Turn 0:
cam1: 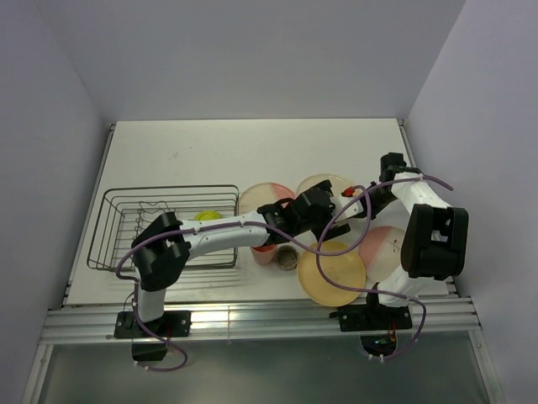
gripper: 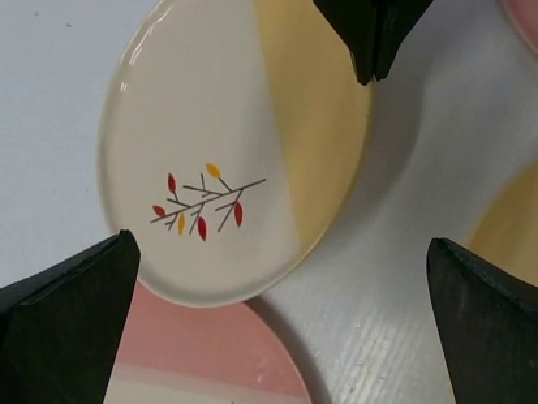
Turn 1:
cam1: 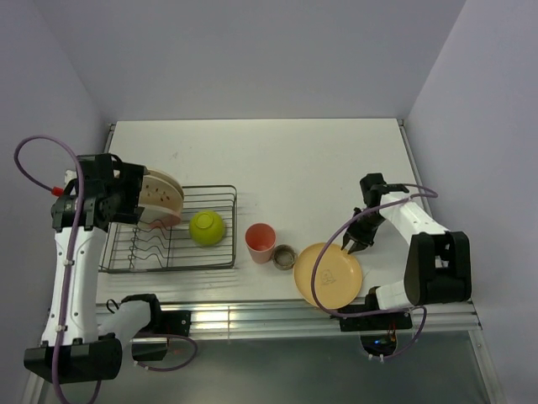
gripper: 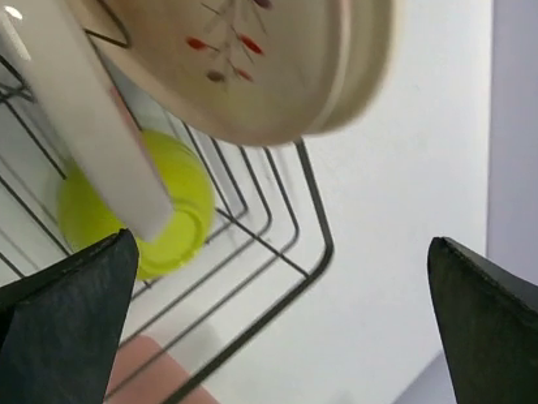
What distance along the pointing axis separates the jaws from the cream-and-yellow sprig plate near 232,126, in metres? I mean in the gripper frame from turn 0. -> 0.148
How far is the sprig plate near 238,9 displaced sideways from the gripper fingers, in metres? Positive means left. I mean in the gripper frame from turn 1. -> 0.023
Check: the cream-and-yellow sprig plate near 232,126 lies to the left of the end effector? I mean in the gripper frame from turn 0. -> Yes.
